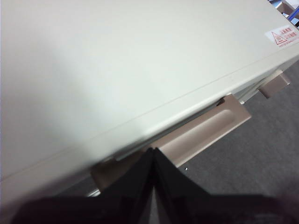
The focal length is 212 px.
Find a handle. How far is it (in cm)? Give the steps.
Location: (205, 131)
Endpoints: (194, 119), (210, 145)
Apparent size = √((210 - 194)² + (145 - 119)²) = 31 px
Real size ≈ 2.2 cm
Distance = focal length · real size / apparent size = 212 · 2.2 / 31 = 15.0 cm
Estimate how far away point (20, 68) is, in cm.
12.2
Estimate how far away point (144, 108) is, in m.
0.133
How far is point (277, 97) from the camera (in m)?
0.499
